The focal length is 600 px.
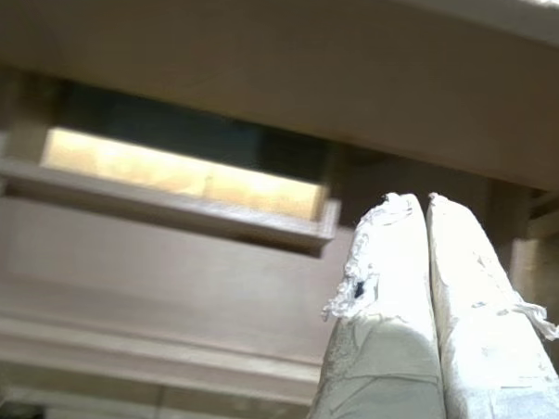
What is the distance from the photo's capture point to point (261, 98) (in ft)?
1.668

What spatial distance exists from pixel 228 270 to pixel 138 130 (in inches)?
8.30

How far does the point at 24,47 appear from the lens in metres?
0.496

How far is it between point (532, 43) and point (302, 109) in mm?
233

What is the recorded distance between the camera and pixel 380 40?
361mm

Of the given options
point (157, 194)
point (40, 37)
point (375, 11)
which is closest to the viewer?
point (375, 11)

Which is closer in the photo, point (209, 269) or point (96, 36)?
point (96, 36)

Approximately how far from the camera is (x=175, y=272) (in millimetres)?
775

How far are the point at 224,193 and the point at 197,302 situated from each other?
0.472ft

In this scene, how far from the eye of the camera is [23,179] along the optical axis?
72.3 cm

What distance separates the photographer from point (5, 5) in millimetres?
432

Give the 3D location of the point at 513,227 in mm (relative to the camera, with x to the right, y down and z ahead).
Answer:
(319, 23, 779)

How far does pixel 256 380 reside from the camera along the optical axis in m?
0.762

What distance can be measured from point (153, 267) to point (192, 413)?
28.3cm

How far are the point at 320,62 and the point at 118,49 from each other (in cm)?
15.3

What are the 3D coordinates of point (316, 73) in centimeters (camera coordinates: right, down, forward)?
(2.8, -9.7, 43.6)

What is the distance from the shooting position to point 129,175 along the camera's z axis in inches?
31.18

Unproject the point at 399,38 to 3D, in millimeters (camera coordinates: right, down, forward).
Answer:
(71, -101, 353)

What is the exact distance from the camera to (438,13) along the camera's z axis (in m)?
0.315

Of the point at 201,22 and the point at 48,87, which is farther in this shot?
the point at 48,87

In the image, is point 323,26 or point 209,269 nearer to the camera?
point 323,26

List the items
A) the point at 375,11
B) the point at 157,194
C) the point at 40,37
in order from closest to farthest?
the point at 375,11 < the point at 40,37 < the point at 157,194
